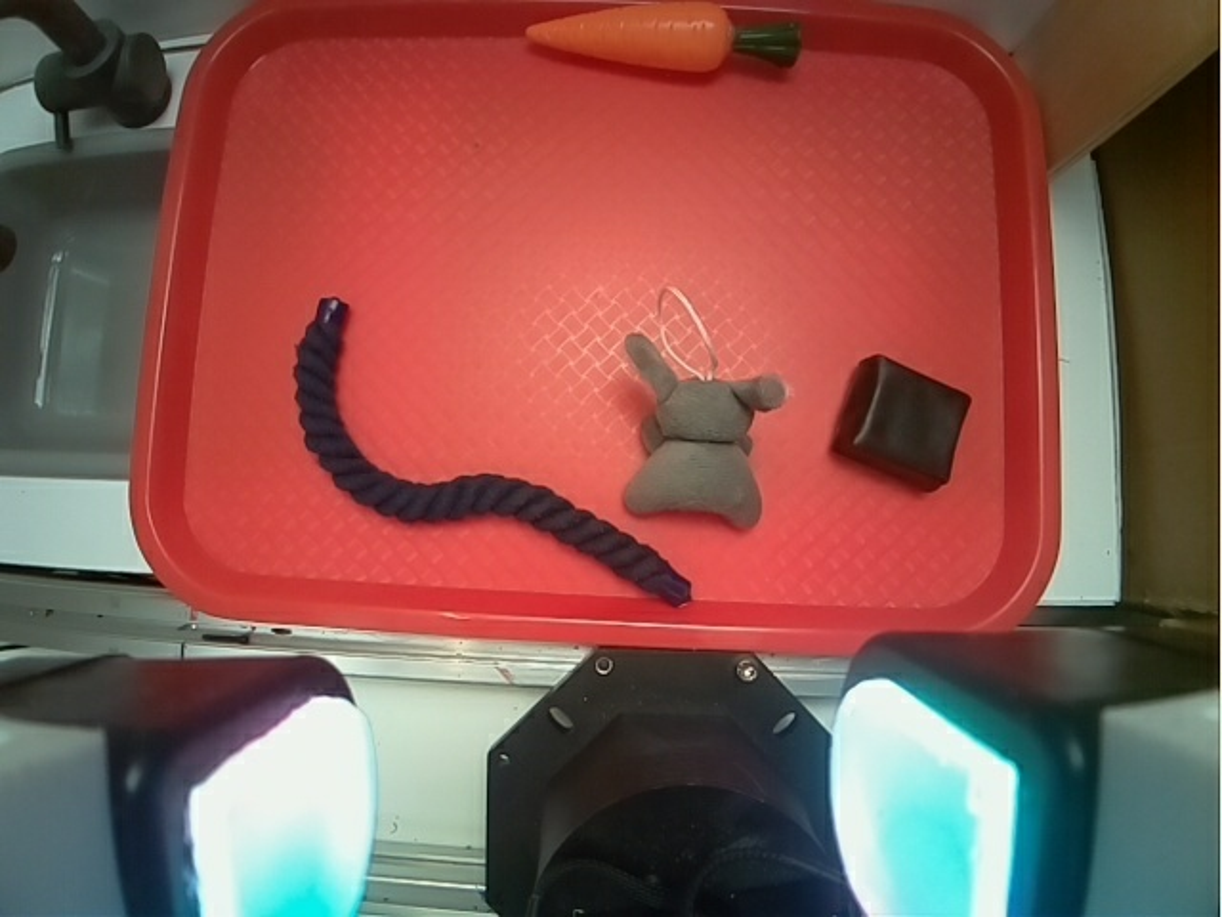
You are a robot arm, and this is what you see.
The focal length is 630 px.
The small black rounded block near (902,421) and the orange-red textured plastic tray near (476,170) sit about 22.6 cm from each other.
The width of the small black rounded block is 5.1 cm.
